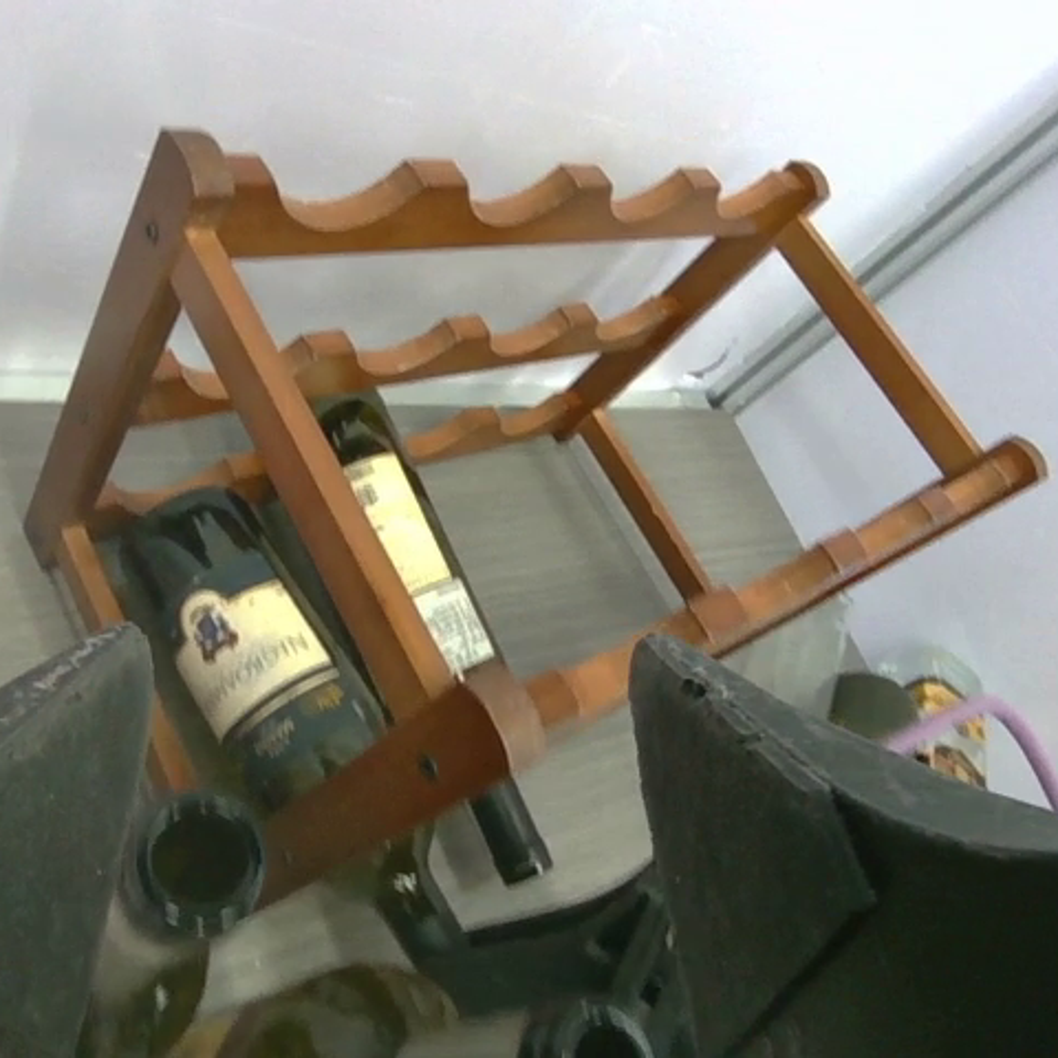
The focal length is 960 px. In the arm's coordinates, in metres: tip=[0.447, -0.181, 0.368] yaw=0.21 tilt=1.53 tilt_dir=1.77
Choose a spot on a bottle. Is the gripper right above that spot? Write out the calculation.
Bottle: pixel (192, 865)
Going straight down, the gripper lands at: (17, 1028)
Error right in the picture ≈ -0.010 m (as if seen from straight overhead; perspective puts the point's pixel right of the landing spot)
Error up in the picture ≈ -0.018 m (as if seen from straight overhead; perspective puts the point's pixel above the landing spot)
Picture right, in the arm's axes = (cos(yaw), sin(yaw)) = (cos(0.21), sin(0.21)) = (0.978, 0.208)
Picture up, in the arm's axes = (-sin(yaw), cos(yaw)) = (-0.208, 0.978)
Move = error right × picture right + error up × picture up = -0.010 × (0.978, 0.208) + (-0.018) × (-0.208, 0.978) = (-0.006, -0.020) m
Target = tip + move = (0.447, -0.181) + (-0.006, -0.020) = (0.441, -0.201) m
Length of the move = √((-0.006)² + (-0.020)²) = 0.021 m
Lined up (within 0.02 m)? 0.021 ≥ 0.02, so no
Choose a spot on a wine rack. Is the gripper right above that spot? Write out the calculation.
Wine rack: pixel (219, 219)
Going straight down, the gripper lands at: (17, 1028)
Error right in the picture ≈ -0.025 m (as if seen from straight overhead; perspective puts the point's pixel right of the landing spot)
Error up in the picture ≈ 0.207 m
Picture right, in the arm's axes = (cos(yaw), sin(yaw)) = (cos(0.21), sin(0.21)) = (0.978, 0.208)
Picture up, in the arm's axes = (-sin(yaw), cos(yaw)) = (-0.208, 0.978)
Move = error right × picture right + error up × picture up = -0.025 × (0.978, 0.208) + 0.207 × (-0.208, 0.978) = (-0.068, 0.197) m
Target = tip + move = (0.447, -0.181) + (-0.068, 0.197) = (0.379, 0.016) m
Length of the move = √((-0.068)² + 0.197²) = 0.208 m
Lined up (within 0.02 m)? 0.208 ≥ 0.02, so no
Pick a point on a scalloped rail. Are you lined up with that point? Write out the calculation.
Scalloped rail: pixel (459, 347)
Going straight down, the gripper lands at: (17, 1028)
Error right in the picture ≈ 0.130 m
Error up in the picture ≈ 0.324 m
Picture right, in the arm's axes = (cos(yaw), sin(yaw)) = (cos(0.21), sin(0.21)) = (0.978, 0.208)
Picture up, in the arm's axes = (-sin(yaw), cos(yaw)) = (-0.208, 0.978)
Move = error right × picture right + error up × picture up = 0.130 × (0.978, 0.208) + 0.324 × (-0.208, 0.978) = (0.060, 0.344) m
Target = tip + move = (0.447, -0.181) + (0.060, 0.344) = (0.507, 0.163) m
Length of the move = √(0.060² + 0.344²) = 0.349 m
Lined up (within 0.02 m)? 0.349 ≥ 0.02, so no
